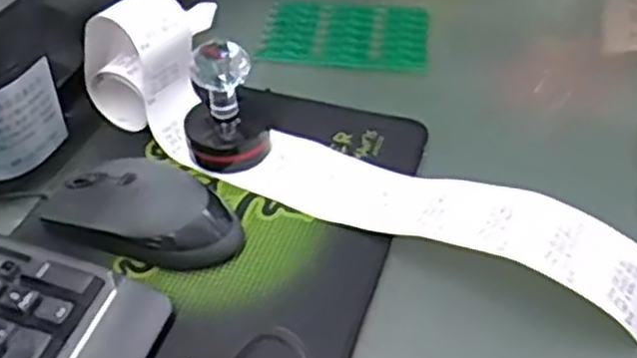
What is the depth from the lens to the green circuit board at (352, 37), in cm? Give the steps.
Edges: (264, 29), (429, 40)
True span across the view ≈ 12.8 cm
Apparent span = √((429 − 264)² + (40 − 29)²) = 165 px
Focal length ≈ 760 px
Depth = focal length × true span ÷ apparent span = 760 × 12.8 ÷ 165 = 59.0 cm
